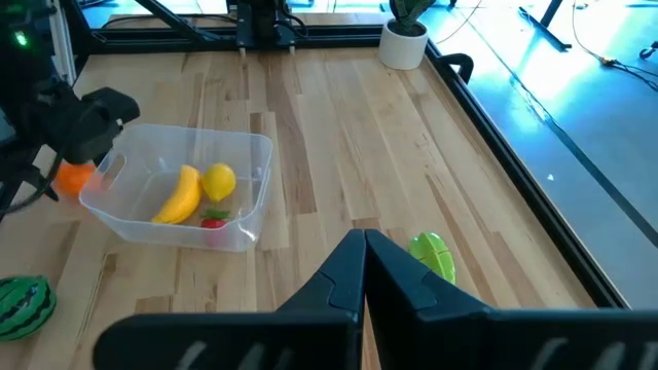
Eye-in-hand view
Tell me the width of the yellow lemon located at (218, 181) in the real world.
Answer:
A gripper closing on the yellow lemon located at (218, 181) needs an opening of about 44 mm.
Can you tell how far the yellow lemon located at (218, 181) is from the camera?
Answer:
Looking through the camera, the yellow lemon located at (218, 181) is about 442 mm away.
distance camera the banana located at (179, 207)
Answer:
Along the camera's viewing axis, the banana located at (179, 207) is 422 mm out.
